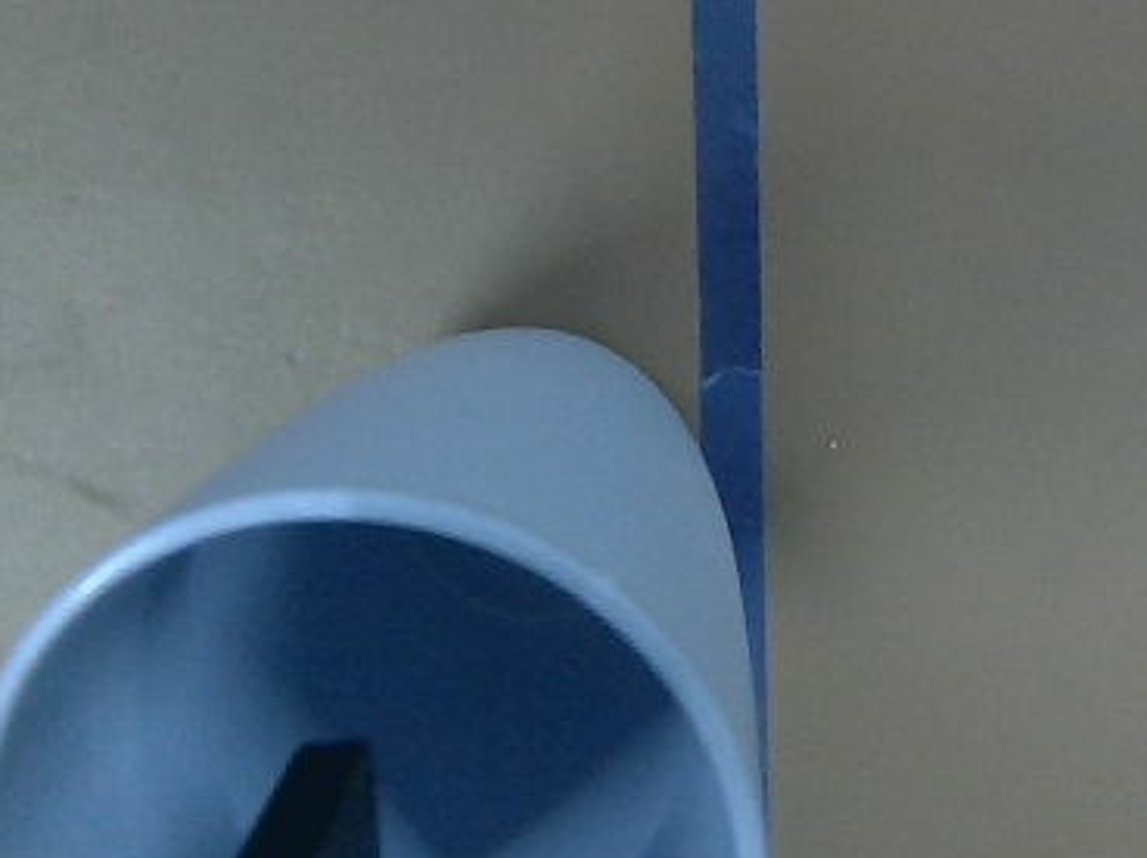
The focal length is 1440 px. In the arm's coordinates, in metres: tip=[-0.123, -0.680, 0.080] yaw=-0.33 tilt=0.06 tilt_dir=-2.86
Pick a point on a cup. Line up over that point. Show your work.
Cup: pixel (474, 573)
Spot straight below the gripper: (791, 535)
Gap right in the image ≈ -0.052 m
Gap up in the image ≈ -0.004 m
Image right, in the arm's axes = (cos(yaw), sin(yaw)) = (cos(-0.33), sin(-0.33)) = (0.946, -0.324)
Image up, in the arm's axes = (-sin(yaw), cos(yaw)) = (0.324, 0.946)
Move = gap right × image right + gap up × image up = -0.052 × (0.946, -0.324) + (-0.004) × (0.324, 0.946) = (-0.050, 0.013) m
New position = tip + move = (-0.123, -0.680) + (-0.050, 0.013) = (-0.173, -0.667) m
Length of the move = √((-0.050)² + 0.013²) = 0.052 m
Already lined up (within 0.02 m)? 0.052 ≥ 0.02, so no
